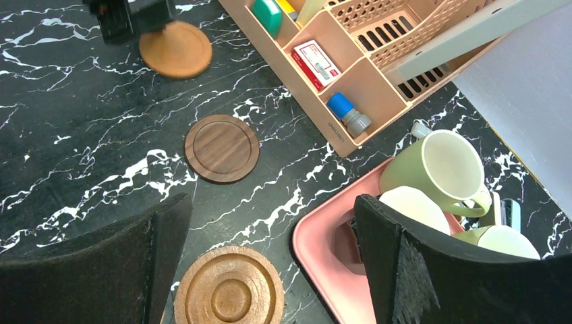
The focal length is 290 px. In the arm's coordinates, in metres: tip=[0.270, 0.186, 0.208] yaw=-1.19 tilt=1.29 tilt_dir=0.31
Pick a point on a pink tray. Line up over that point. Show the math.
Pink tray: at (324, 250)
Spot straight below the gripper: (232, 248)
Error right in the image ≈ 0.108 m
Error up in the image ≈ 0.002 m
Image right, in the arm's axes = (cos(yaw), sin(yaw)) = (cos(-1.19), sin(-1.19)) = (0.372, -0.928)
Image up, in the arm's axes = (-sin(yaw), cos(yaw)) = (0.928, 0.372)
Move = error right × image right + error up × image up = 0.108 × (0.372, -0.928) + 0.002 × (0.928, 0.372) = (0.042, -0.099) m
Goal = tip + move = (0.270, 0.186) + (0.042, -0.099) = (0.312, 0.087) m
Distance to move = √(0.042² + (-0.099)²) = 0.108 m
Lined up to begin with (within 0.02 m)? 0.108 ≥ 0.02, so no
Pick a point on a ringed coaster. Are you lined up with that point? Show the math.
Ringed coaster: at (230, 293)
Spot straight below the gripper: (232, 248)
Error right in the image ≈ 0.001 m
Error up in the image ≈ -0.045 m
Image right, in the arm's axes = (cos(yaw), sin(yaw)) = (cos(-1.19), sin(-1.19)) = (0.372, -0.928)
Image up, in the arm's axes = (-sin(yaw), cos(yaw)) = (0.928, 0.372)
Move = error right × image right + error up × image up = 0.001 × (0.372, -0.928) + (-0.045) × (0.928, 0.372) = (-0.041, -0.018) m
Goal = tip + move = (0.270, 0.186) + (-0.041, -0.018) = (0.229, 0.168) m
Distance to move = √((-0.041)² + (-0.018)²) = 0.045 m
Lined up (within 0.02 m)? 0.045 ≥ 0.02, so no
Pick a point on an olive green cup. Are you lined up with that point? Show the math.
Olive green cup: at (442, 165)
Spot straight below the gripper: (232, 248)
Error right in the image ≈ 0.231 m
Error up in the image ≈ 0.092 m
Image right, in the arm's axes = (cos(yaw), sin(yaw)) = (cos(-1.19), sin(-1.19)) = (0.372, -0.928)
Image up, in the arm's axes = (-sin(yaw), cos(yaw)) = (0.928, 0.372)
Move = error right × image right + error up × image up = 0.231 × (0.372, -0.928) + 0.092 × (0.928, 0.372) = (0.171, -0.180) m
Goal = tip + move = (0.270, 0.186) + (0.171, -0.180) = (0.441, 0.006) m
Distance to move = √(0.171² + (-0.180)²) = 0.248 m
Lined up (within 0.02 m)? 0.248 ≥ 0.02, so no
